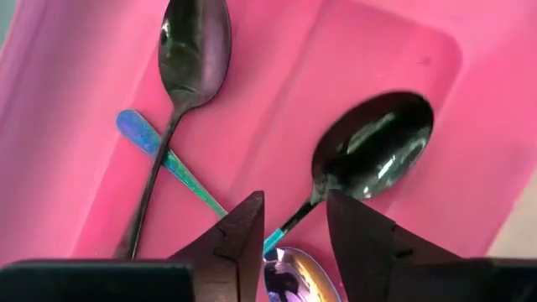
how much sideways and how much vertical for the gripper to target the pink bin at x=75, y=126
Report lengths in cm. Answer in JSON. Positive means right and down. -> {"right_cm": -12.9, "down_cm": -1.5}
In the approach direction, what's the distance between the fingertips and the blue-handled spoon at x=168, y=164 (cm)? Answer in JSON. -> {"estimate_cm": 4.8}
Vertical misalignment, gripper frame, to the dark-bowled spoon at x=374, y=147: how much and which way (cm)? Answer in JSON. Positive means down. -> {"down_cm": -1.8}
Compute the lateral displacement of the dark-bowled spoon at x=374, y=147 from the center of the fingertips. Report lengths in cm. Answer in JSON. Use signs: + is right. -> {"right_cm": 3.5}
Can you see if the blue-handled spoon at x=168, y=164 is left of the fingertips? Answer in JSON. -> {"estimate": true}
